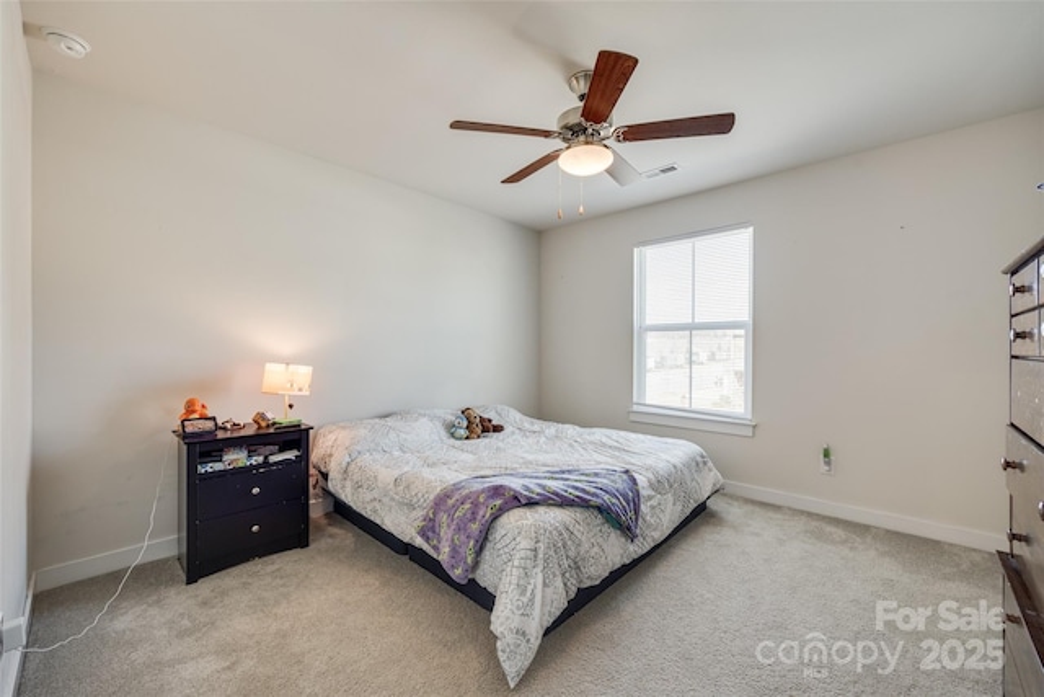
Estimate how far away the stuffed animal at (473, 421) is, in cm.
343.9
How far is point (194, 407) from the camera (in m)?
2.412
